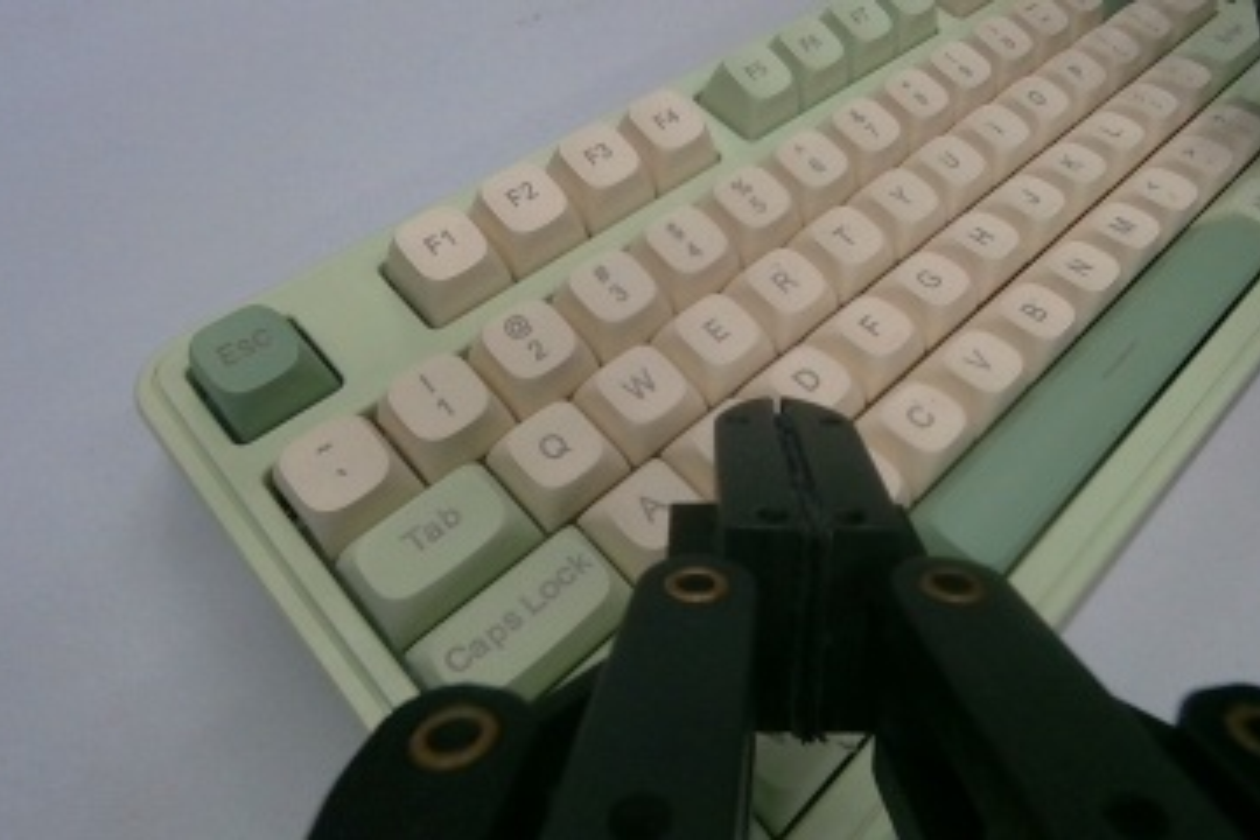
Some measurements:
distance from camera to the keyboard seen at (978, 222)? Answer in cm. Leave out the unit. 16.5
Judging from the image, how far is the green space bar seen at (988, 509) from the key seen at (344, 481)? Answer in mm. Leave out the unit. 105
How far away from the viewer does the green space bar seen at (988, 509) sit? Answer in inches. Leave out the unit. 5.1
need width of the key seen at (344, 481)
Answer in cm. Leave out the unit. 1.7
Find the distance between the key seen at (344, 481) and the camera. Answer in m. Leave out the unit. 0.118
